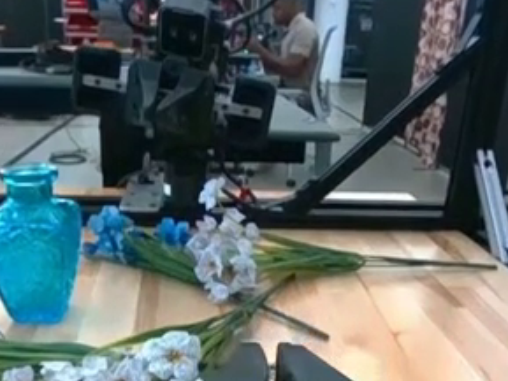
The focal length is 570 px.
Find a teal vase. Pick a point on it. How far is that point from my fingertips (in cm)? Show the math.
Where the fingertips would meet: at (272, 366), depth ≈ 11.0 cm
Teal vase: at (32, 269), depth ≈ 45.6 cm
Ahead = object depth − fingertip depth = 45.6 − 11.0 = 34.6 cm
Right of the fingertips ≈ -16.0 cm
Down from the fingertips ≈ -1.7 cm
Distance = √(ahead² + right² + down²) = √(34.6² + (-16.0)² + (-1.7)²) = 38.2 cm
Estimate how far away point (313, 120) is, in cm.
115.0
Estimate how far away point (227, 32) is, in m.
0.529
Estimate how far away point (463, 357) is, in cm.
45.1
